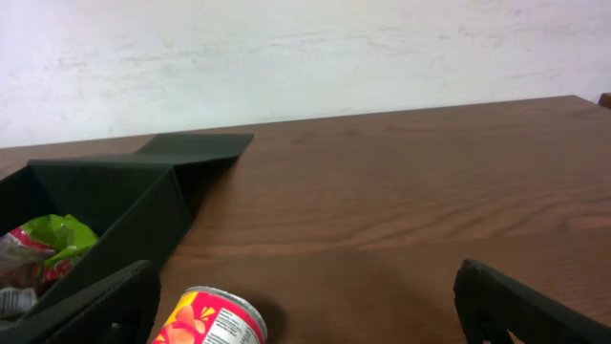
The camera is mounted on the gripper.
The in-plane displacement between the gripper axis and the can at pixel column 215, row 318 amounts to 5.4 centimetres to the left and 9.1 centimetres down.
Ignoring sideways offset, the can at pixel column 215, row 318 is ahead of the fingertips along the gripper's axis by 6.3 centimetres.
